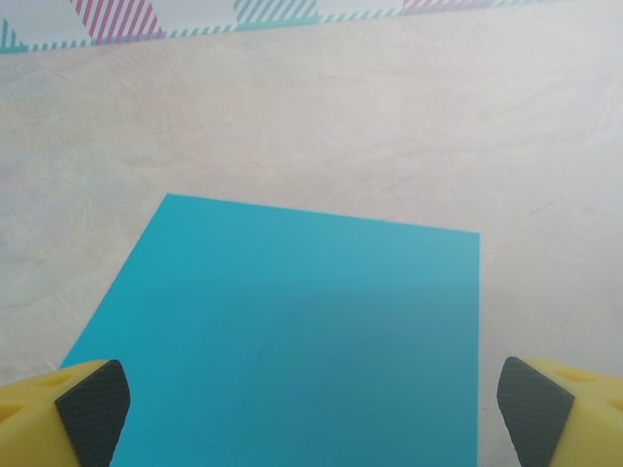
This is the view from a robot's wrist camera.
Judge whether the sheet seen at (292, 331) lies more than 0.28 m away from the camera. No.
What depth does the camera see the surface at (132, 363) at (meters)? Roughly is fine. Its depth is about 0.19 m.
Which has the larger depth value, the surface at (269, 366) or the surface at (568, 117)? The surface at (568, 117) is more distant.
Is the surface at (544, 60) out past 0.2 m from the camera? Yes.
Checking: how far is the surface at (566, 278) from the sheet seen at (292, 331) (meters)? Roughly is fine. Around 0.14 m.
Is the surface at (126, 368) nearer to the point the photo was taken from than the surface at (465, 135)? Yes.
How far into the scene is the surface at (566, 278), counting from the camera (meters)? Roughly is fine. Maybe 0.18 m.
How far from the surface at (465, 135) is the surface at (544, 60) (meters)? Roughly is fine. Roughly 0.11 m in a straight line.
